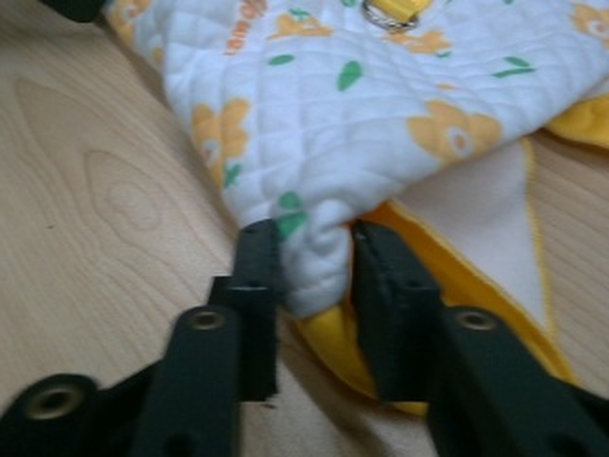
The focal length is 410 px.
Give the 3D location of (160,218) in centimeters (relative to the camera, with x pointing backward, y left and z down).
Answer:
(-13.2, 4.7, -0.3)

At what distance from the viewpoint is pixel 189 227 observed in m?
0.131

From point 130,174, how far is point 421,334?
0.112 meters

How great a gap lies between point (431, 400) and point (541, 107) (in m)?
0.093

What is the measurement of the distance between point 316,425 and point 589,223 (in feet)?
0.367

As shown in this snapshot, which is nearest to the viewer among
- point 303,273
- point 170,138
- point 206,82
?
point 303,273

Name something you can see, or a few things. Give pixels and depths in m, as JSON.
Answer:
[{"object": "garment", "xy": [410, 86], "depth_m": 0.111}]

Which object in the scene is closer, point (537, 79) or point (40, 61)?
point (537, 79)

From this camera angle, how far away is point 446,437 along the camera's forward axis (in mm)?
69

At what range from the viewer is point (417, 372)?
0.077m

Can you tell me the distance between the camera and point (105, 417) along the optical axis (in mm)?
59

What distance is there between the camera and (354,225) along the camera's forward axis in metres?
0.096

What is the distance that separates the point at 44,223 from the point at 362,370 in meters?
0.109

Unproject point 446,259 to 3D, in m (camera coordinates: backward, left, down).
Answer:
(-0.102, -0.034, 0.008)

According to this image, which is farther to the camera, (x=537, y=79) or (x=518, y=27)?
(x=518, y=27)

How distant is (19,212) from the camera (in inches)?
5.12

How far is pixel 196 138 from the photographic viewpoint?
118mm

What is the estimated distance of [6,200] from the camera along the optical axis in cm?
13.2
